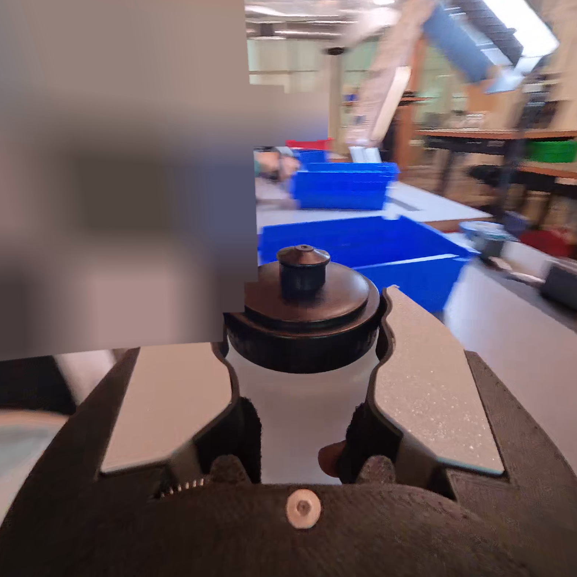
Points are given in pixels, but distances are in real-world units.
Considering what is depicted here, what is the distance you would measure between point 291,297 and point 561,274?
0.552 metres

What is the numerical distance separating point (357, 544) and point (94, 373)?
0.827 ft

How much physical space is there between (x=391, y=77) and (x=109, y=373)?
1.163 meters

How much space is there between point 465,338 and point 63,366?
447mm

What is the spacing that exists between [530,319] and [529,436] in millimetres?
488

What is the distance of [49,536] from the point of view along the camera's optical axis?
4.9cm

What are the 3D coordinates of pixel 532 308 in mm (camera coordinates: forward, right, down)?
(454, 394, 35)

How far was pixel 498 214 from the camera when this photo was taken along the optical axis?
865 mm

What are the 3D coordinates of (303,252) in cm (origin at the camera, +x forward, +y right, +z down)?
(11.7, 0.6, -1.4)

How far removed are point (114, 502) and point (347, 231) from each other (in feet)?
1.845

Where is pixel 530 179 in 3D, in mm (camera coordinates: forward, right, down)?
(1861, 1557, -688)

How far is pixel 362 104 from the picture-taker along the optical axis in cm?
113.4

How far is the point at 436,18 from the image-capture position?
79.9 cm

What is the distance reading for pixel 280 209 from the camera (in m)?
0.922

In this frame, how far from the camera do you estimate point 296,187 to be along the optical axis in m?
0.882

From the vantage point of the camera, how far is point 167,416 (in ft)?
0.226

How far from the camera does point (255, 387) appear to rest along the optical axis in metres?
0.336

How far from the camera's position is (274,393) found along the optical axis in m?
0.333
